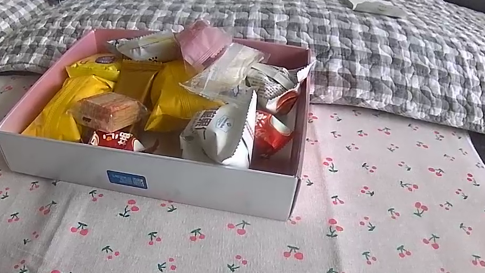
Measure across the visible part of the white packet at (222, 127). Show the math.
Physical span: about 4.9 cm
Opposite edges: (187, 124), (254, 130)
Apparent span = sqrt((254 - 187)^2 + (130 - 124)^2) = 67 px
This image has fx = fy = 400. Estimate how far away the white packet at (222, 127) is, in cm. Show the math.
Distance = focal length * physical span / apparent span = 400 * 4.9 / 67 = 29.3 cm
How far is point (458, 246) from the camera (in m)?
0.280
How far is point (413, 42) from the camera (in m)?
0.436
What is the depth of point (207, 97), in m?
0.291
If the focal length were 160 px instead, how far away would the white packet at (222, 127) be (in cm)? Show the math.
Distance = focal length * physical span / apparent span = 160 * 4.9 / 67 = 11.7 cm
